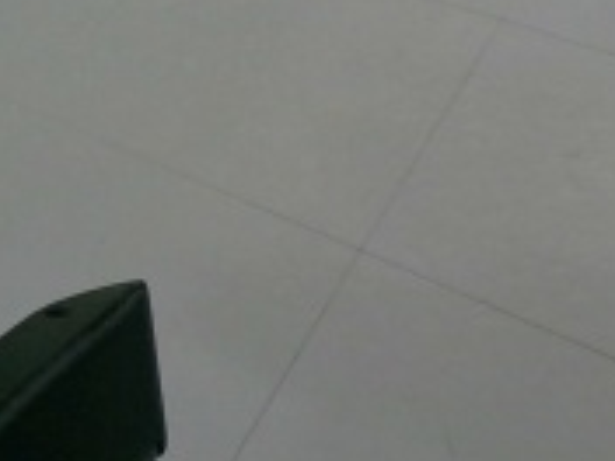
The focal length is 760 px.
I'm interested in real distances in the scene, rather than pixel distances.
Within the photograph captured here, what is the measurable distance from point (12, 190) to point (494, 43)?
15.8cm

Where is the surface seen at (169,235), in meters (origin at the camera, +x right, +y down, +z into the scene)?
(-0.039, 0.002, 0.234)

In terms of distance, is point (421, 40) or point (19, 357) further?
point (421, 40)

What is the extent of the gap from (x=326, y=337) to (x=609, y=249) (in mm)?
80

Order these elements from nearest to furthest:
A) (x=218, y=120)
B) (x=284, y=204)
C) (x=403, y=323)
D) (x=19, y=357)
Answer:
1. (x=19, y=357)
2. (x=403, y=323)
3. (x=284, y=204)
4. (x=218, y=120)

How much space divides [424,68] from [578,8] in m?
0.054

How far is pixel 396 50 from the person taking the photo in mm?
247

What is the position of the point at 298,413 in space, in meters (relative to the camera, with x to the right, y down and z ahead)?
(-0.002, 0.047, 0.197)

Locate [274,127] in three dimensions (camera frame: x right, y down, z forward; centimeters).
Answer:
(-0.9, -3.2, 24.4)

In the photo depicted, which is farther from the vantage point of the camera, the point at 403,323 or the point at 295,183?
the point at 295,183

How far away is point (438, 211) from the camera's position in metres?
0.215

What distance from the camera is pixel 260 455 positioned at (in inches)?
7.65

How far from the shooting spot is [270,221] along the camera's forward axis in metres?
0.228

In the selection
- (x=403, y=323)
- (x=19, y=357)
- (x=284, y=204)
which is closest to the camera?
(x=19, y=357)

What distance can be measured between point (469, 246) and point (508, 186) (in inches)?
0.86

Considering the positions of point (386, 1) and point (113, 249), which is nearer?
point (113, 249)

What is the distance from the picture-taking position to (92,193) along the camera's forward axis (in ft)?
0.817

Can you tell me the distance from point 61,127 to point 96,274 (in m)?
0.058

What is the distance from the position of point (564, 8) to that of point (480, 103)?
4.5cm

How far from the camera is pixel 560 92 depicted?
224mm

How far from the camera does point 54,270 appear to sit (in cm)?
23.9

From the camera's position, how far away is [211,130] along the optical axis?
24.9cm

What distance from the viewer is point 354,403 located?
0.637ft
